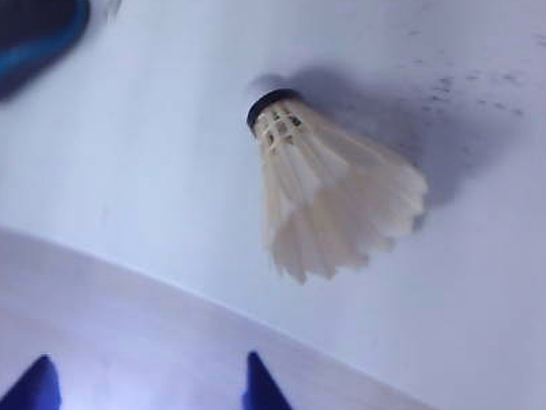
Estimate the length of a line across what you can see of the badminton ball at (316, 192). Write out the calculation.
Physical size ≈ 6.5 cm
Opposite edges: (274, 262), (352, 134)
Apparent size = √((352 - 274)² + (262 - 134)²) = 150 px
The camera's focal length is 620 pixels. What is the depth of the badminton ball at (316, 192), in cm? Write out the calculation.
Depth = focal length · physical size / apparent size = 620 · 6.5 / 150 = 26.9 cm
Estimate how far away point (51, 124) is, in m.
0.358
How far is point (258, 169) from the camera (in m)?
0.283
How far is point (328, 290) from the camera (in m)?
0.255
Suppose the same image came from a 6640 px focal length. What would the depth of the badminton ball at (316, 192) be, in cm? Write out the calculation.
Depth = focal length · physical size / apparent size = 6640 · 6.5 / 150 = 287.7 cm
